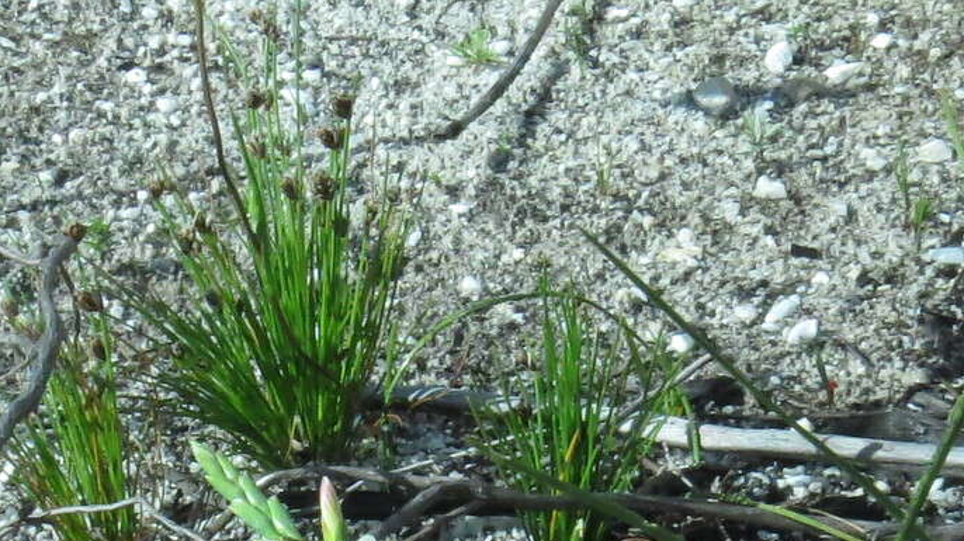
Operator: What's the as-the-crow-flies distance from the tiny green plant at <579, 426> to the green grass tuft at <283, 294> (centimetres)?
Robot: roughly 8.9 cm
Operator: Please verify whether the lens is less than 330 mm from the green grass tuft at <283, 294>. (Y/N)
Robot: N
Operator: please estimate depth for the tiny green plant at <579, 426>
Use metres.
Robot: roughly 0.541 m
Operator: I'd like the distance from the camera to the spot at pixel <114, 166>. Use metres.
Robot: roughly 0.712 m
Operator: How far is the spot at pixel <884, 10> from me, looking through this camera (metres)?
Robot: roughly 0.719 m
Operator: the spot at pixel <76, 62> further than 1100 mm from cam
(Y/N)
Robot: N
